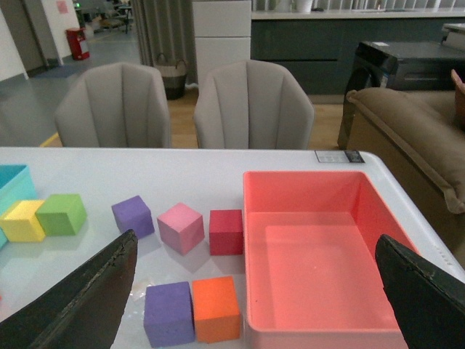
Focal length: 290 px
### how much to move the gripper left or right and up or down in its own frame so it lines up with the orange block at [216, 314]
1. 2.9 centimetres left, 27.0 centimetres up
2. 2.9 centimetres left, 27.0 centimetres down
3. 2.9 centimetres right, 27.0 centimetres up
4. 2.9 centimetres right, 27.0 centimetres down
2. 2.9 centimetres left, 27.0 centimetres down

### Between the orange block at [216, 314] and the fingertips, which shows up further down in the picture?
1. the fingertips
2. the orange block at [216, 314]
2. the orange block at [216, 314]

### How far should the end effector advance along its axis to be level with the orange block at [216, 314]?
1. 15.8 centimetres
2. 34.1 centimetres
1. 15.8 centimetres

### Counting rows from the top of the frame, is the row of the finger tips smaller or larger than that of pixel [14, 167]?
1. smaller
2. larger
2. larger

